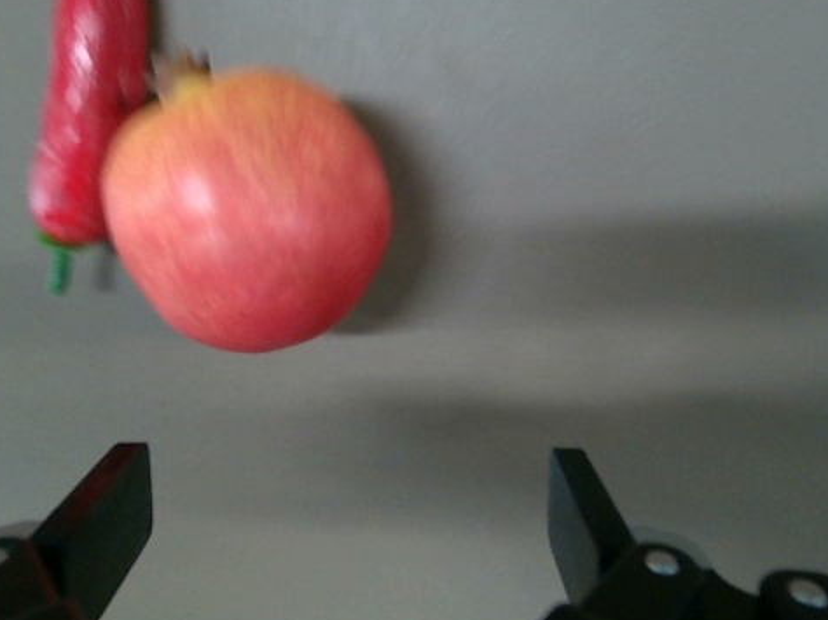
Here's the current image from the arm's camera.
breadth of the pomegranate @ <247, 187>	3.0 inches
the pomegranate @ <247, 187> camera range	6.2 inches
